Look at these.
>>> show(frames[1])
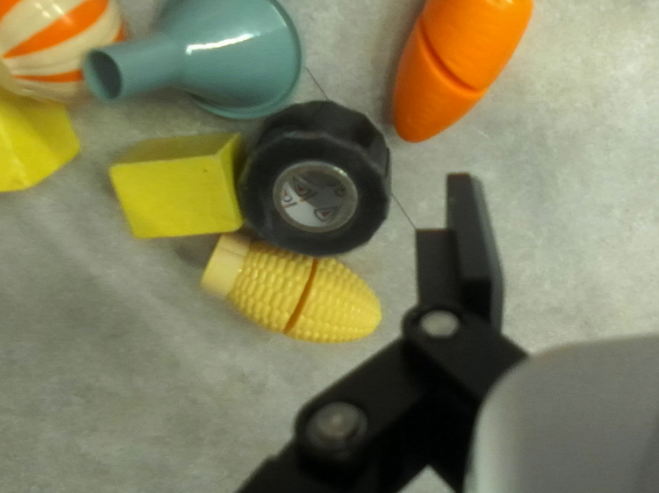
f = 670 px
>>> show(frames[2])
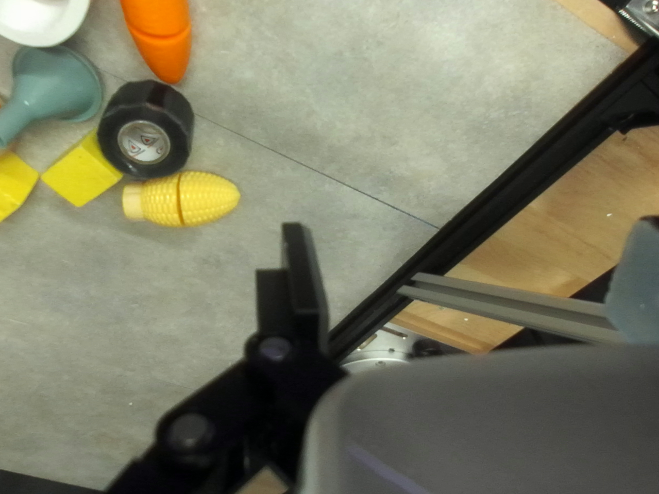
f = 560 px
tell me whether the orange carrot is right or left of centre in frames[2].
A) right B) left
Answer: B
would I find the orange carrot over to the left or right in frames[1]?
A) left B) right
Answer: B
